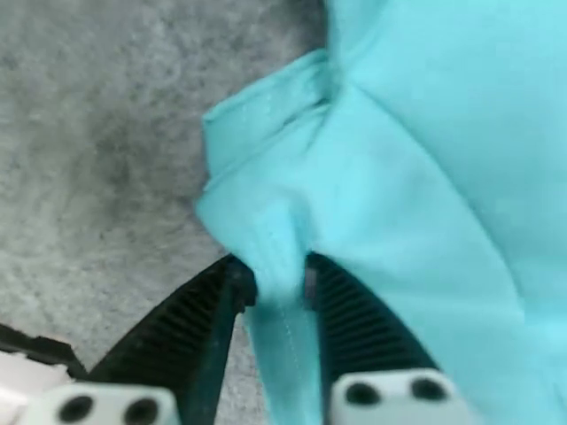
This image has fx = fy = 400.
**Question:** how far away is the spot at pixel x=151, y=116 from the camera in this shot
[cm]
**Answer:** around 9.7 cm

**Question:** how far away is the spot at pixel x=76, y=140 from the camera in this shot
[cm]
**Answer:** around 10.2 cm

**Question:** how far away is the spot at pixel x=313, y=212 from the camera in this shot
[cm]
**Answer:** around 10.7 cm

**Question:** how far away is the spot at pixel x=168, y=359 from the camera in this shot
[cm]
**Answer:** around 8.7 cm

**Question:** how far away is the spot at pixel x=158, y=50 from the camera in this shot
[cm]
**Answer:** around 8.8 cm

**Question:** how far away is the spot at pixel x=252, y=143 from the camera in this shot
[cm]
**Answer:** around 9.7 cm

